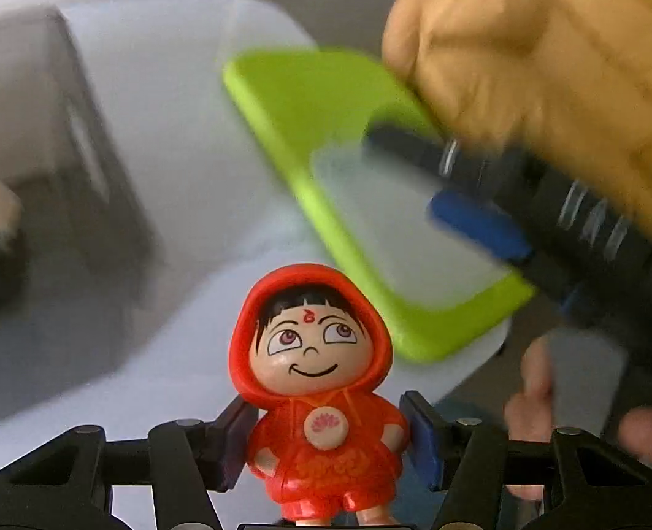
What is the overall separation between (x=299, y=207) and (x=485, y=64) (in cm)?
40.8

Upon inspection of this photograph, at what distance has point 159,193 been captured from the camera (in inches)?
14.64

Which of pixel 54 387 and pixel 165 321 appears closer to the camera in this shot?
pixel 54 387

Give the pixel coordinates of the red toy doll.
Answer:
[316,392]

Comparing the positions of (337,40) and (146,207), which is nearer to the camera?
(146,207)

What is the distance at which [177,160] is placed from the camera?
39.7cm

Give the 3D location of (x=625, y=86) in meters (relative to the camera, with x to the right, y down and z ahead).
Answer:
(0.708, -0.436, 0.861)

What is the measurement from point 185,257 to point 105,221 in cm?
7.3

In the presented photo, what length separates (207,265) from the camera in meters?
0.356

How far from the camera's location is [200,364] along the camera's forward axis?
12.29 inches

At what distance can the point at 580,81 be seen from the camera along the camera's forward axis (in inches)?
34.02

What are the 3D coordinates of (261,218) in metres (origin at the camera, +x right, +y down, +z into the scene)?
(-0.056, -0.041, 0.401)

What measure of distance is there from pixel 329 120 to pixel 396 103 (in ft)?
0.438

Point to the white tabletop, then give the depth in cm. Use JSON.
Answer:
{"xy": [178, 131], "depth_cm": 41.6}

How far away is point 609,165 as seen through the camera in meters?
0.642

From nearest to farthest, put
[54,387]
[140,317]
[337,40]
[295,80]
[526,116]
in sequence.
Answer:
1. [54,387]
2. [140,317]
3. [295,80]
4. [526,116]
5. [337,40]

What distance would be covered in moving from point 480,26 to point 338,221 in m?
0.443

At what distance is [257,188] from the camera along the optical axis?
41.6 centimetres

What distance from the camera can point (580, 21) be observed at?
875mm
